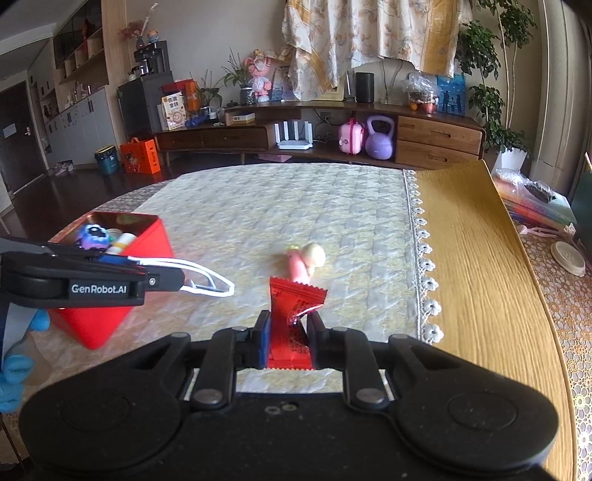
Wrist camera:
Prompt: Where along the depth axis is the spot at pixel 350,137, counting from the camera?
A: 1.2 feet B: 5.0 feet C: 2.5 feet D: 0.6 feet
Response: B

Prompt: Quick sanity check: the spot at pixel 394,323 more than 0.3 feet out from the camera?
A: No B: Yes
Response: B

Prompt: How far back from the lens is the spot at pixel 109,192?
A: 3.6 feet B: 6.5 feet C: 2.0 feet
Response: B

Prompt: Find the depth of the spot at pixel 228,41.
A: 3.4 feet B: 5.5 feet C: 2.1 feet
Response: B

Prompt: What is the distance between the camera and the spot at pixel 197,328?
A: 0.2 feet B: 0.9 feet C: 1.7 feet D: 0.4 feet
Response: B

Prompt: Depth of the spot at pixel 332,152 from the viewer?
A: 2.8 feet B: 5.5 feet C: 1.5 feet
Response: B

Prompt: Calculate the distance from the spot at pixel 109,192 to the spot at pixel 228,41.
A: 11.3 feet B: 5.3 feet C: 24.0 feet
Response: B

